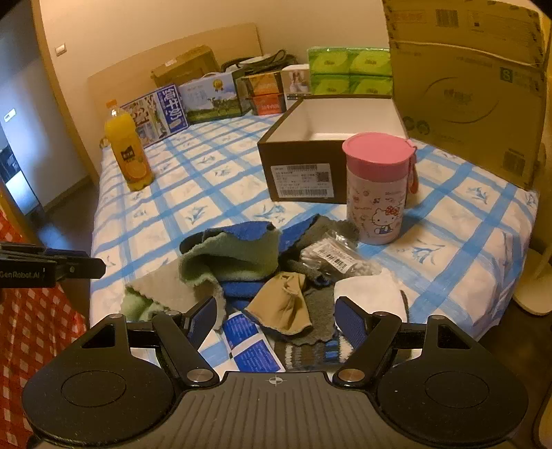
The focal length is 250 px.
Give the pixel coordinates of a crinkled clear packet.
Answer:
(331, 256)

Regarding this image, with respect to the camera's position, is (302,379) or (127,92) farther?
(127,92)

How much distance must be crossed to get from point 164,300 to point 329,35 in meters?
1.57

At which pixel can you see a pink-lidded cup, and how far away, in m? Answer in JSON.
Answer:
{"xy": [378, 193], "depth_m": 0.298}

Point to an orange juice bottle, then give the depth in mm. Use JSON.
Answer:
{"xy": [128, 152], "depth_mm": 591}

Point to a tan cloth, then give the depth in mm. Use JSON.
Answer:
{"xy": [283, 307], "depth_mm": 249}

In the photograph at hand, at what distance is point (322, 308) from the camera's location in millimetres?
271

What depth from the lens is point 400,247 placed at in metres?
0.34

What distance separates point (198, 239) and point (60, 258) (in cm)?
19.8

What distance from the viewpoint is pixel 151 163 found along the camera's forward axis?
79.3 cm

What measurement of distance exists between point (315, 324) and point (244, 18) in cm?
221.5

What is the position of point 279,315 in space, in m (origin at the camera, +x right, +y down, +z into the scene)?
(0.005, 0.075, 0.248)

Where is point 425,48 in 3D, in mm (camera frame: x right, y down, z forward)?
(343, -432, 390)

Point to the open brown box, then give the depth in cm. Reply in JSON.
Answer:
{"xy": [304, 162], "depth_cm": 40.1}

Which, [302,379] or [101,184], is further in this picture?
[101,184]

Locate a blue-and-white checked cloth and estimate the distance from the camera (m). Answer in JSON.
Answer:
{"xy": [193, 180], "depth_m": 0.615}

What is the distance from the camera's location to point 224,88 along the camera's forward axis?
3.022 ft

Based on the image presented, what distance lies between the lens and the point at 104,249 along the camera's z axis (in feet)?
1.55

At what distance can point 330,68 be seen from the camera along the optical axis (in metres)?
0.63

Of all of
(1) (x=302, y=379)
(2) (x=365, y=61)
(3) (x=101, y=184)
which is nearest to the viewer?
(1) (x=302, y=379)

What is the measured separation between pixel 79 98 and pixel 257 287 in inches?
75.42

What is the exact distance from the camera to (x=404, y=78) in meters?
0.50

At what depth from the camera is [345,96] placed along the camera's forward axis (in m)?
0.59
